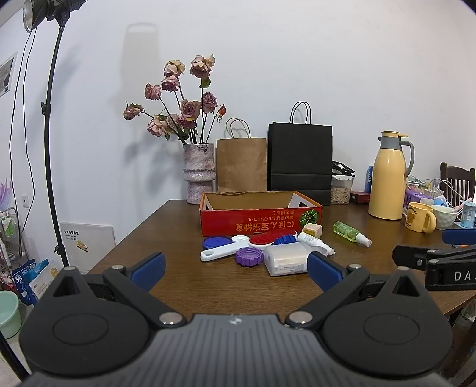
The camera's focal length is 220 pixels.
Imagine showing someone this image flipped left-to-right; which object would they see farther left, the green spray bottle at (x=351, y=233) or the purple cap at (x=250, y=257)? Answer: the green spray bottle
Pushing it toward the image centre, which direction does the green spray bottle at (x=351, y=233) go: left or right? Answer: left
